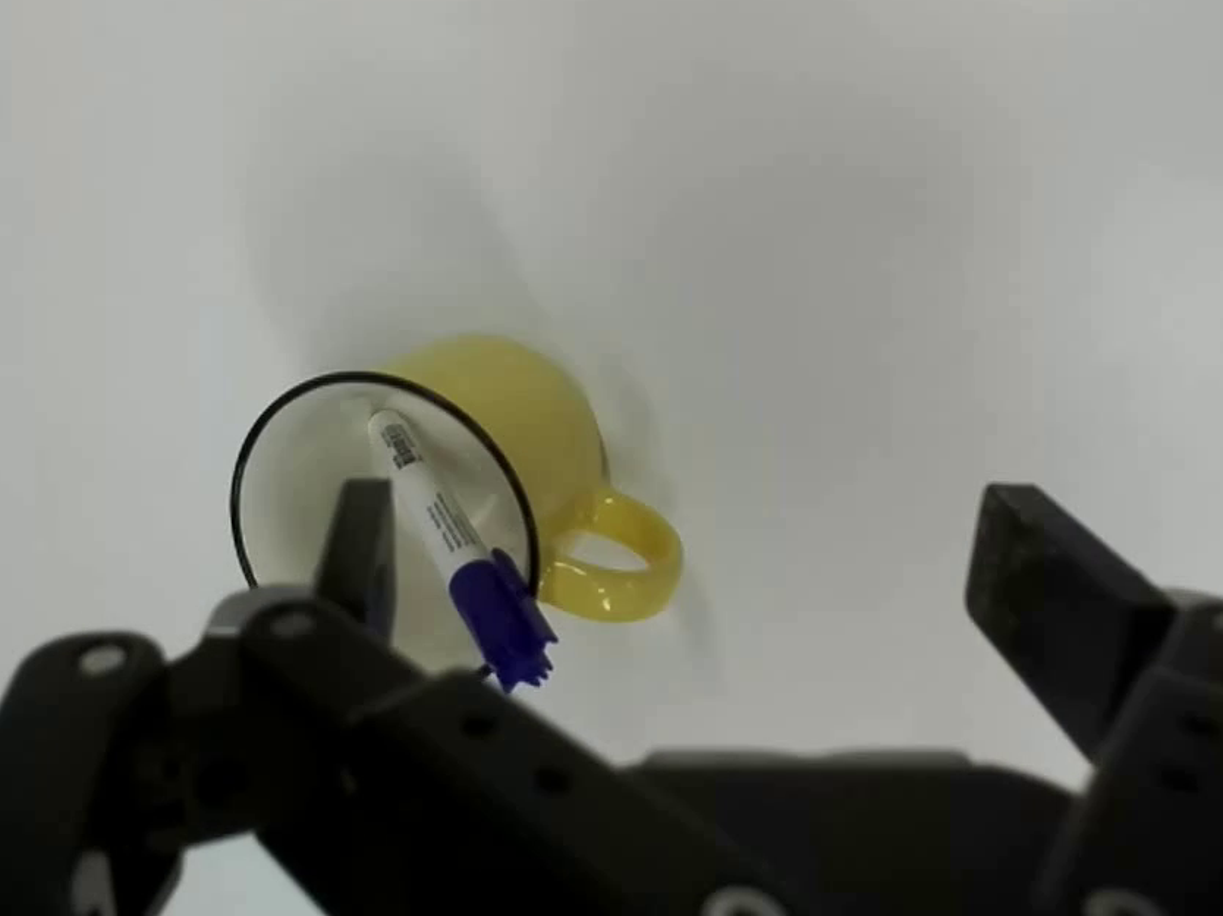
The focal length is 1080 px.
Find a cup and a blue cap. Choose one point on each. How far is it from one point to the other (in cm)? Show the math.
Cup: at (490, 405), depth ≈ 30.7 cm
Blue cap: at (490, 591), depth ≈ 28.8 cm
Difference across the image ≈ 5.0 cm
Depth difference = 30.7 - 28.8 = 1.9 cm
Straight-line distance = sqrt(difference across the image^2 + depth difference^2) = sqrt(5.0^2 + 1.9^2) = 5.3 cm
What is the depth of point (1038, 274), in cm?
30.1
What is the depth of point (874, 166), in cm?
31.0
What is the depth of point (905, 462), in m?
0.328
